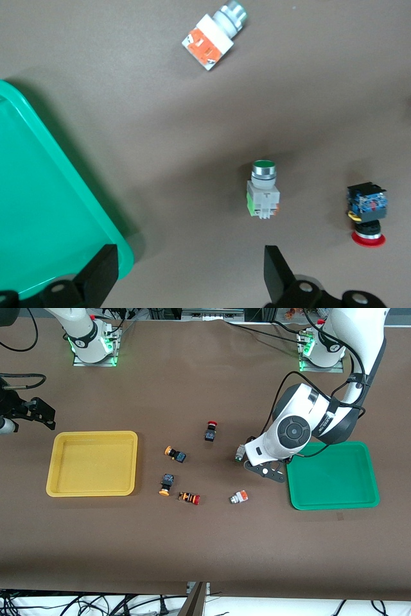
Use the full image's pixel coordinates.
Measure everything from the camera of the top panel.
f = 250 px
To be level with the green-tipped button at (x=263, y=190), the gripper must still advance 12 centimeters.
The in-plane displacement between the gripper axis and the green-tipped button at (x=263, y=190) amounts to 7 centimeters to the right and 1 centimeter up.
